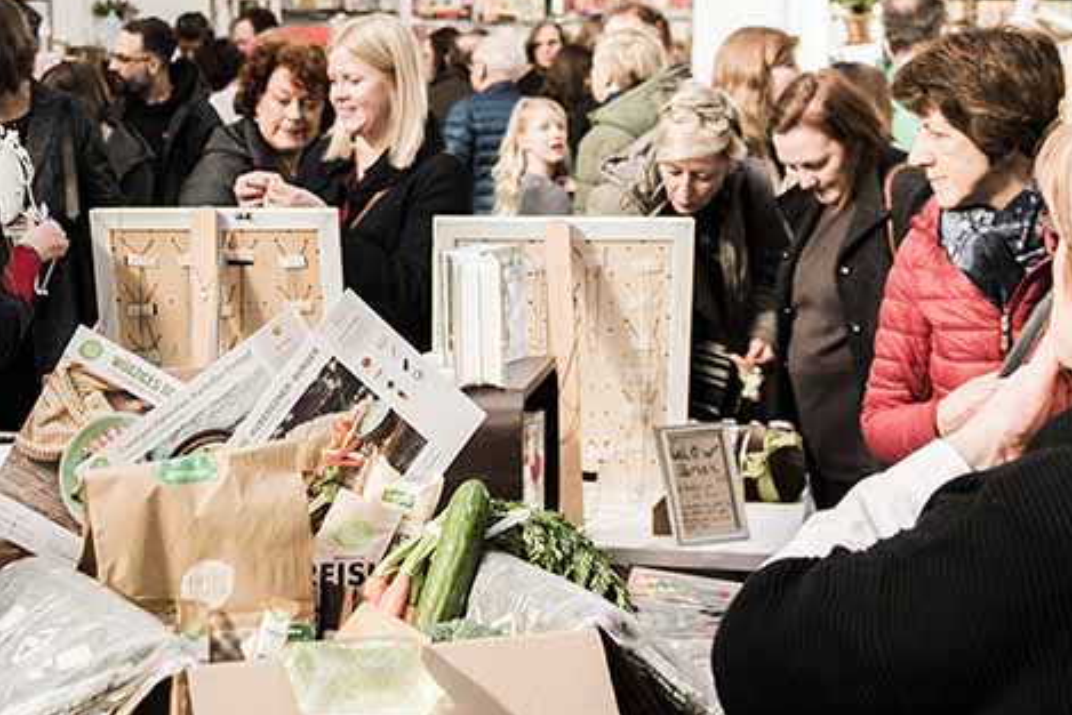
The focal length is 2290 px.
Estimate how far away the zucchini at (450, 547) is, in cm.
237.1
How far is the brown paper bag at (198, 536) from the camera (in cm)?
240.4
